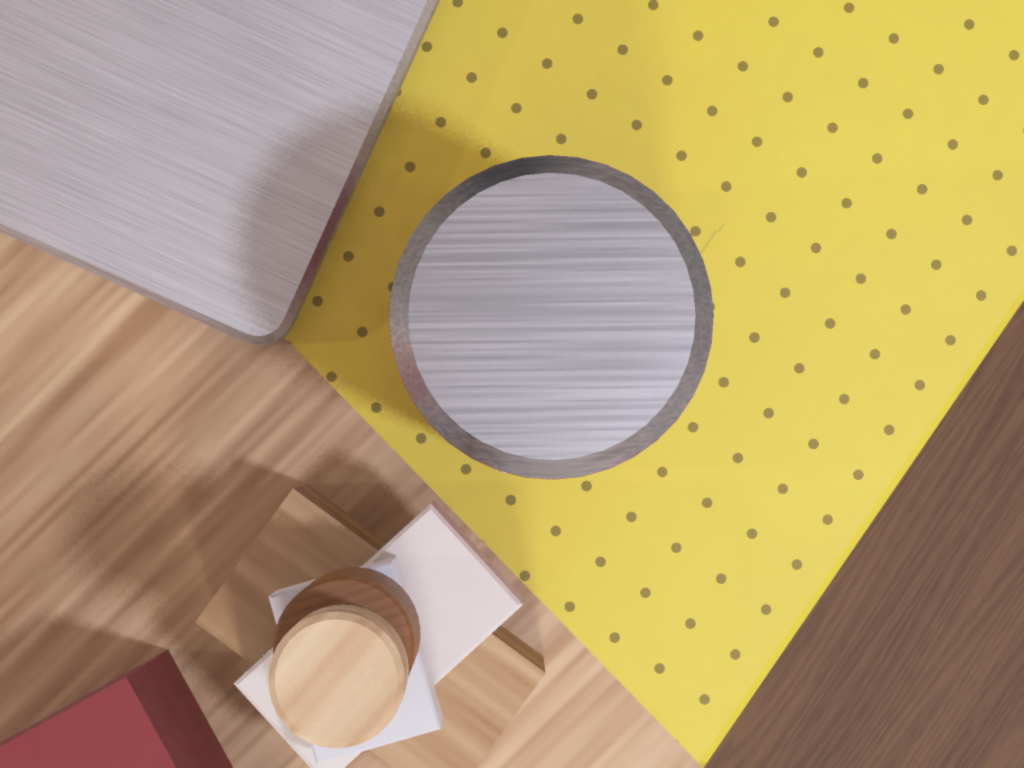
### Estimate the camera's range to the point at [671, 657]. (in cm)
64.2 cm

### Estimate the camera's range to the can near [551, 317]. (in cm)
52.1 cm

### Estimate the camera's range to the point at [51, 756]. (in cm)
57.1 cm

### Estimate the camera's range to the cylinder near [338, 676]. (in cm)
49.2 cm

### Estimate the camera's range to the point at [515, 342]. (in cm)
52.1 cm

### Estimate the camera's range to the point at [767, 683]. (in cm)
133.4 cm

### Estimate how far the can near [551, 317] lies from the cylinder near [338, 676] in the physical scene. (in cm)
8.5 cm

